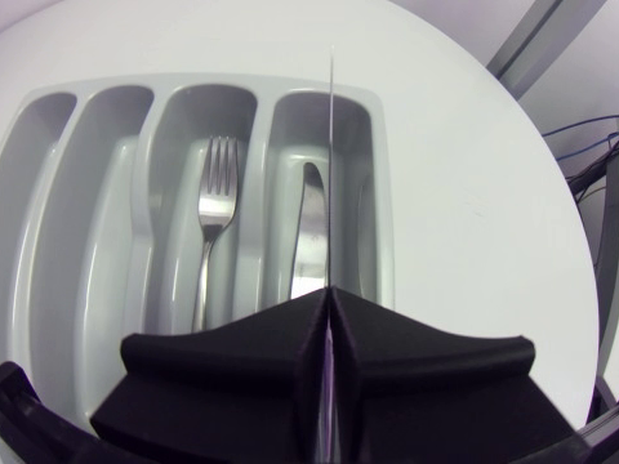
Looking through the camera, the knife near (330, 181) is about 0.198m away.
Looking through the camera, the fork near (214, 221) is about 0.178m away.
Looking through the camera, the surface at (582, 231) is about 0.233m away.
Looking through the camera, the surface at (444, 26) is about 0.440m away.
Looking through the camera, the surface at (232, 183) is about 0.180m away.
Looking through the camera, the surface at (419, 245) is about 0.199m away.
